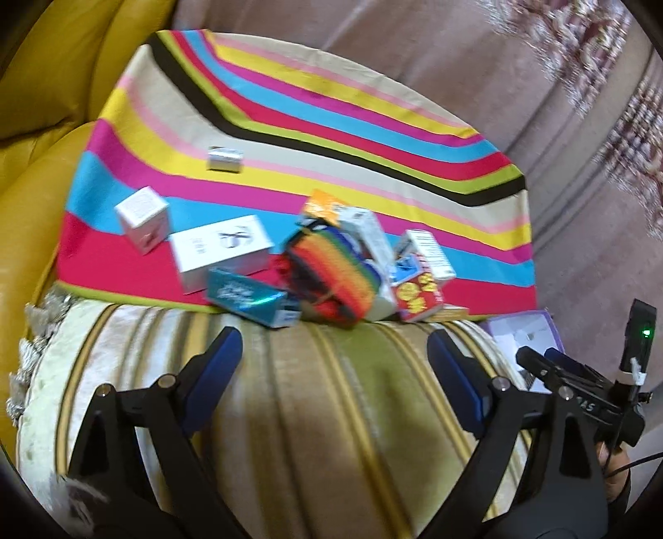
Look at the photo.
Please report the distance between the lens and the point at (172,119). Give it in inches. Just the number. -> 10.4
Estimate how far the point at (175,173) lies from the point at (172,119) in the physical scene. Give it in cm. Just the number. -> 9.3
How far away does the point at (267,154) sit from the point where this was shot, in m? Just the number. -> 0.367
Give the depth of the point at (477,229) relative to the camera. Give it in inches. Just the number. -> 20.2
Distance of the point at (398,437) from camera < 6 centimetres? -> Nope
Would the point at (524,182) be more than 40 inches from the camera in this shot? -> Nope
